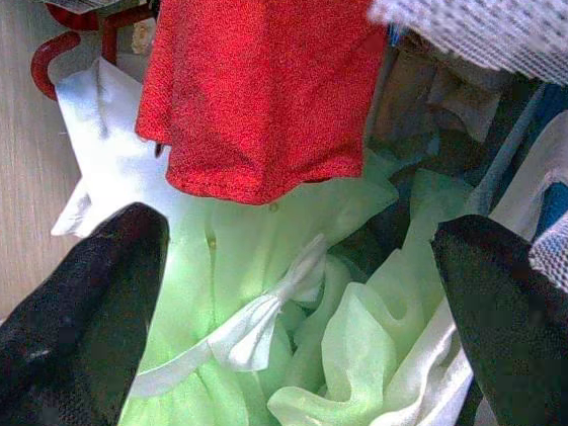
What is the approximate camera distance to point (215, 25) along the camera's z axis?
0.303 ft

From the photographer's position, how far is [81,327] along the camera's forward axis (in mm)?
58

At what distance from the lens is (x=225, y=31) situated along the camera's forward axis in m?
0.093

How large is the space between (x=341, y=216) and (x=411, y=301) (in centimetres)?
13.1

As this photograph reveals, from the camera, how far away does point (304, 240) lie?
33.2cm

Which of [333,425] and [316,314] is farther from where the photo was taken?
[316,314]

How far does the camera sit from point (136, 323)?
7.9 centimetres

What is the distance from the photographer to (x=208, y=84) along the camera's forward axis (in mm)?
97

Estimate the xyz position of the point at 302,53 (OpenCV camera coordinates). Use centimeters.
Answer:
(0.4, -3.9, 10.2)

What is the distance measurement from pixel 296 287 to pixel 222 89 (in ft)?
0.853

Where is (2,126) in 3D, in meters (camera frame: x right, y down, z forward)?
(-0.333, -0.102, 0.476)

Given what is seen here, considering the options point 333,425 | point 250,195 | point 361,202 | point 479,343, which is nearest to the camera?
point 479,343

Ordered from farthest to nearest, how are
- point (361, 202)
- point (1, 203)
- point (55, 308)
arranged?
point (1, 203), point (361, 202), point (55, 308)

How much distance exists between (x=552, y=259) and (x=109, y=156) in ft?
0.728

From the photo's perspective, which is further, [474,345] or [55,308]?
[474,345]

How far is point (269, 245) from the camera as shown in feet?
0.996

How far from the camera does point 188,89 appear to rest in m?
0.101

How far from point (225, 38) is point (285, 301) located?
265mm

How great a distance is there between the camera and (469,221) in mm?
95

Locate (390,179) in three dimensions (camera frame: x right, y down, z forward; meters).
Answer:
(0.093, -0.029, 0.368)

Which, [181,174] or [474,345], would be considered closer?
[474,345]

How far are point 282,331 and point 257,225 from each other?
10.9 cm
